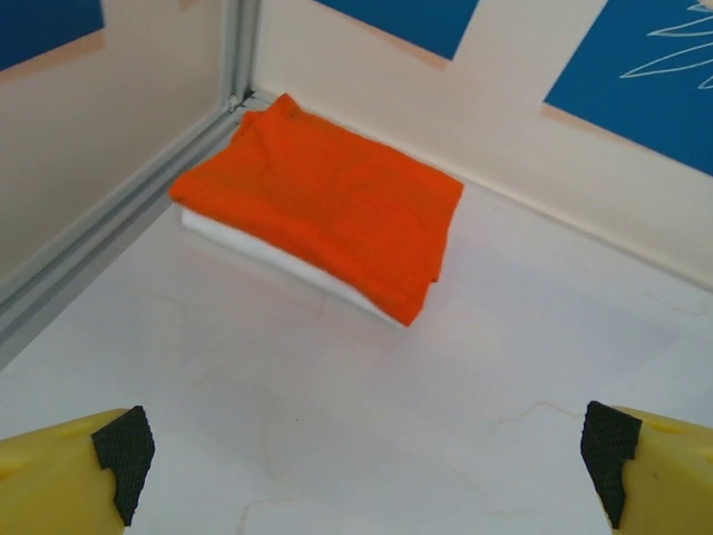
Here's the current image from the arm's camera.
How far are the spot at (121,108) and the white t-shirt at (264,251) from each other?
Straight line: 20.7 cm.
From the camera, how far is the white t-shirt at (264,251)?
40.0 cm, roughly.
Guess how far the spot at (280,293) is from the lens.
Close to 40.2 cm.
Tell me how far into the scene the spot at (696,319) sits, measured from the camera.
The depth is 55.2 cm.
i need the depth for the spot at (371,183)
It's roughly 46.5 cm from the lens.
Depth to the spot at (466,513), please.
Its depth is about 32.3 cm.
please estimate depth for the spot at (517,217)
Around 58.5 cm.
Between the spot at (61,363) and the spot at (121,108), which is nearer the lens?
the spot at (61,363)
